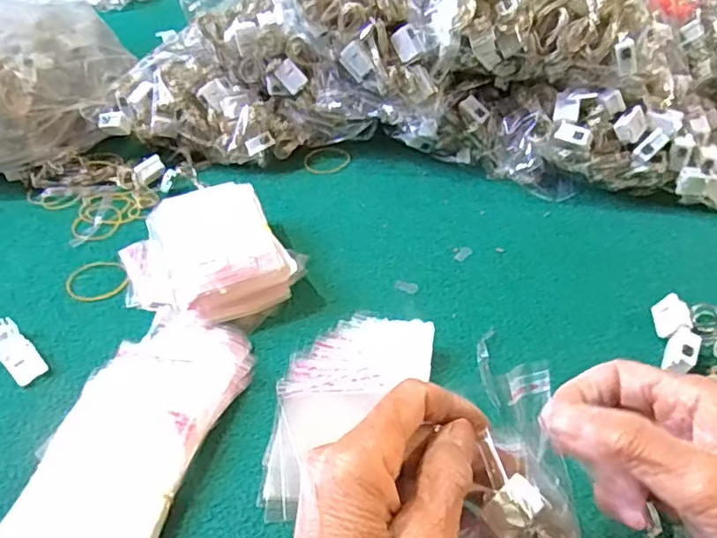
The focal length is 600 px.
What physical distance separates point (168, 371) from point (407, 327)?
15.5 cm

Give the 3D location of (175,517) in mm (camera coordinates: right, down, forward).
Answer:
(-97, 132, 318)

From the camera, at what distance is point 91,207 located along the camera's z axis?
522 millimetres

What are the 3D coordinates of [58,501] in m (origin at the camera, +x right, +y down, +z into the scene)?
(-0.156, 0.121, 0.311)

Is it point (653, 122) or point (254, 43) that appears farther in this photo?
point (254, 43)

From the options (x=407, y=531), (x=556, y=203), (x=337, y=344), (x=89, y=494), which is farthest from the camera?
(x=556, y=203)

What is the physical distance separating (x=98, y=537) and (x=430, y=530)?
0.189m

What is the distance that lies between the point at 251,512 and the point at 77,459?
10.0 centimetres

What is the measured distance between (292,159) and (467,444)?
38.1 cm

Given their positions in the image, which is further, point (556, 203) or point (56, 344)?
point (556, 203)

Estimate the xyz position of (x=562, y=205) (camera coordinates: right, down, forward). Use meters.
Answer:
(0.174, -0.055, 0.511)

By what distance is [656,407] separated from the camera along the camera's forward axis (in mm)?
257

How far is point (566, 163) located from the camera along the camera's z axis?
49.3cm

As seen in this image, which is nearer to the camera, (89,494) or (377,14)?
(89,494)

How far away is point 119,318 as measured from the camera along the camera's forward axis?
1.406 ft

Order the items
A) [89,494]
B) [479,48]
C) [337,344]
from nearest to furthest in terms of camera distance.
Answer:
[89,494] < [337,344] < [479,48]

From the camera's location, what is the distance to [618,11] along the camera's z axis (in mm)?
461

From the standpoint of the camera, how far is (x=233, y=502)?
1.071 ft

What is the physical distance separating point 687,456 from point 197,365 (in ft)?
0.916

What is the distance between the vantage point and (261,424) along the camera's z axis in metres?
0.362

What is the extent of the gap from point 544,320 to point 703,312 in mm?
104

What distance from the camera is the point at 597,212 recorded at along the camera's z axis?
503mm

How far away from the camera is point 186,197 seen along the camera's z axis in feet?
1.530
